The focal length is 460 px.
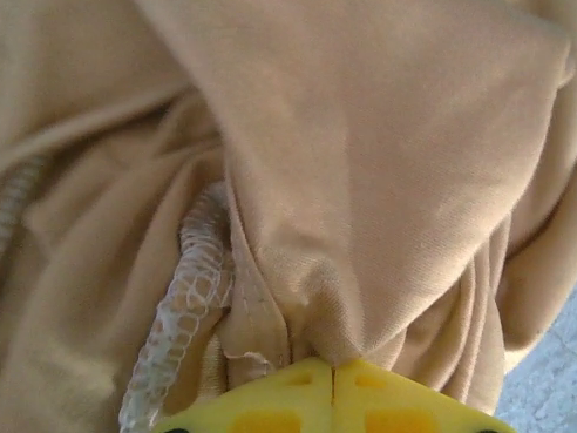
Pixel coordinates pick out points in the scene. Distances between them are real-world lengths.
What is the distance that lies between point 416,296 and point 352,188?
2.3cm

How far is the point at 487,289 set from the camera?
0.113 meters

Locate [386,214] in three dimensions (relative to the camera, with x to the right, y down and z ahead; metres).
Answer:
(0.018, 0.000, 0.081)

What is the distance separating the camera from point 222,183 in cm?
10.9

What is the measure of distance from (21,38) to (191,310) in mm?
76

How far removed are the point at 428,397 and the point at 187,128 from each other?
0.259 feet

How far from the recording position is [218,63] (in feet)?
0.269

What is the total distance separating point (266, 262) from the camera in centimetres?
8.2

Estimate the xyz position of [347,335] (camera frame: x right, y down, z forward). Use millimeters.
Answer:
(10, 21, 80)

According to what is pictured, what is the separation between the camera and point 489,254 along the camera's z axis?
0.119 metres

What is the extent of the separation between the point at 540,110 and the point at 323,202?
0.138 feet

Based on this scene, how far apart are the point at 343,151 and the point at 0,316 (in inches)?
3.79

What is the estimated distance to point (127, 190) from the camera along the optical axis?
0.357ft

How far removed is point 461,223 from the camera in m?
0.080

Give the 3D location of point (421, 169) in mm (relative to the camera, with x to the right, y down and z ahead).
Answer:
(24, -8, 80)

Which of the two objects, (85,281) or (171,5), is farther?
(85,281)

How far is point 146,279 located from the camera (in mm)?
105

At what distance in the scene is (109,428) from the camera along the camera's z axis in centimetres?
10.8

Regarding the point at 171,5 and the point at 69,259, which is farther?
the point at 69,259

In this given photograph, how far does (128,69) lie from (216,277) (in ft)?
0.180

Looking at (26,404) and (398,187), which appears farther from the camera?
(26,404)
